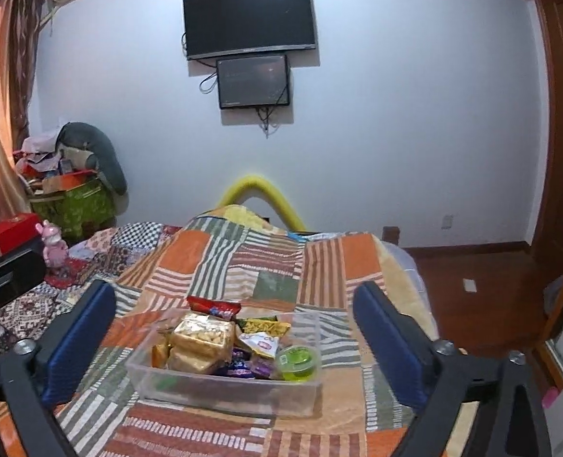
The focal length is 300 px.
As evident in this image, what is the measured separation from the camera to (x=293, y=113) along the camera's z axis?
1.570 meters

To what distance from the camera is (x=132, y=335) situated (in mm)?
493

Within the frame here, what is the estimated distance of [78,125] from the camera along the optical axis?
151.5 cm

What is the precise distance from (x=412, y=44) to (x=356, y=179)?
0.890m

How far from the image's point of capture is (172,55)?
1.457m

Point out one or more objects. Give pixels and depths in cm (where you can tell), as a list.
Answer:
- red bag (214,306): 43.6 cm
- clear plastic box (165,359)
- green jelly cup (297,359): 35.0 cm
- bed (242,261): 81.7 cm

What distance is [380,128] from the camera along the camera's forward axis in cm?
157.0

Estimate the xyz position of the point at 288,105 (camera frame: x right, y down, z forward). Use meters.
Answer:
(0.055, -0.676, 1.557)

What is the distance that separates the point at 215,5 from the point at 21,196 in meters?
1.674

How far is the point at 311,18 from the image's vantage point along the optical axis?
1290mm

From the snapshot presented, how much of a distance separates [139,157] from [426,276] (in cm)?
196.1

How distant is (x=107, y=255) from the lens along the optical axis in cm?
111.0

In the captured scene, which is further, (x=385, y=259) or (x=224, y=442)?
(x=385, y=259)

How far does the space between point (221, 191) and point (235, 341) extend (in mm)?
1483

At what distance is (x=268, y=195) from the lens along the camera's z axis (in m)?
1.744

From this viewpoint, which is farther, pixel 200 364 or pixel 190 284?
pixel 190 284

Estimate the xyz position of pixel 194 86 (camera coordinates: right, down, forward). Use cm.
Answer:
(-48.7, -82.7, 153.3)

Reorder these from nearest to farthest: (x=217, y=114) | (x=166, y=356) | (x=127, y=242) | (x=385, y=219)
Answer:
(x=166, y=356) → (x=127, y=242) → (x=217, y=114) → (x=385, y=219)
